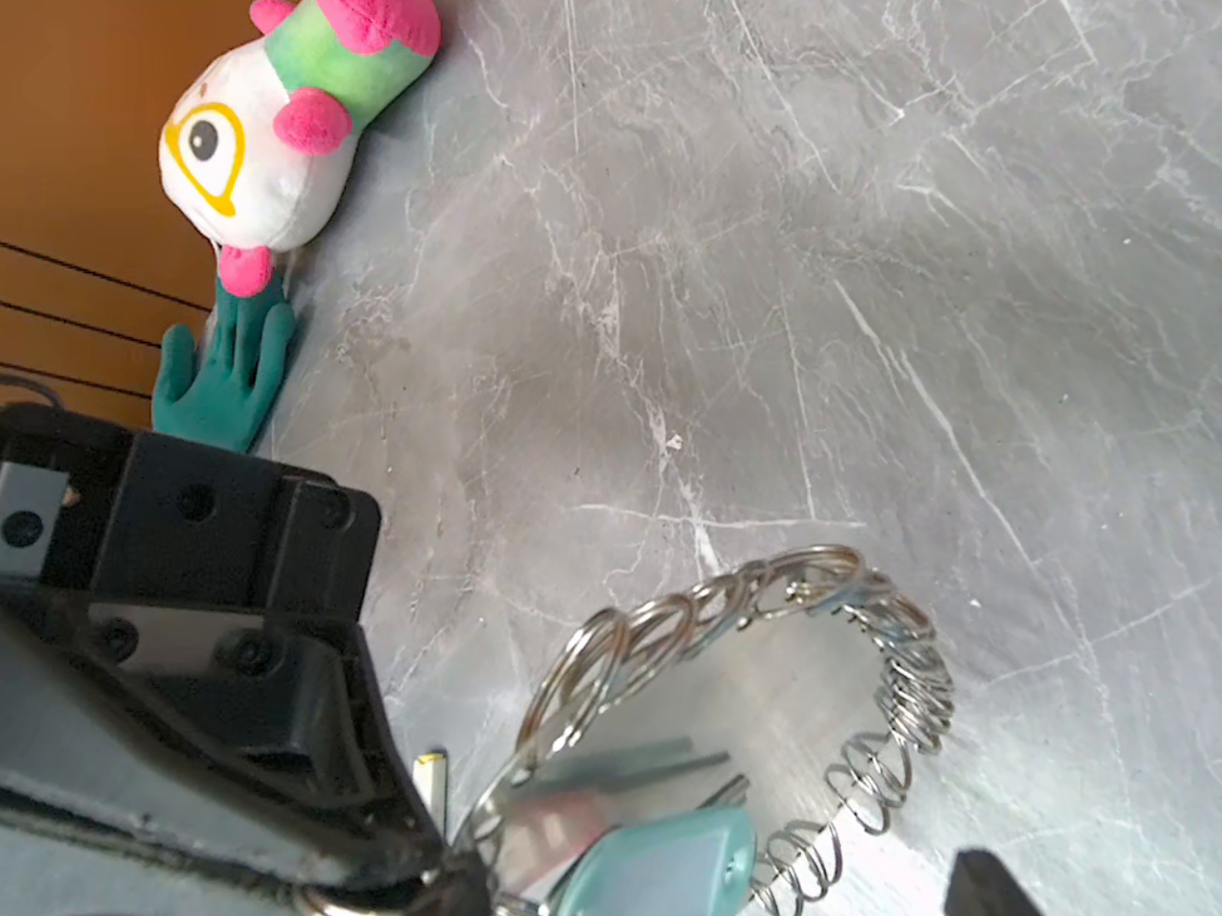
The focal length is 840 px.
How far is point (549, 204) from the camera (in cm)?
42.4
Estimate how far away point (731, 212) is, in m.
0.36
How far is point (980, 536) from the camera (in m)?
0.28
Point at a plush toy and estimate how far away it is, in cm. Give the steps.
Position in the image: (266, 125)
Edges: (221, 57), (356, 141)
Apparent span = sqrt((356 - 221)**2 + (141 - 57)**2) = 159 px
Physical span ~ 8.4 cm
Depth = focal length * physical span / apparent span = 840 * 8.4 / 159 = 44.4 cm
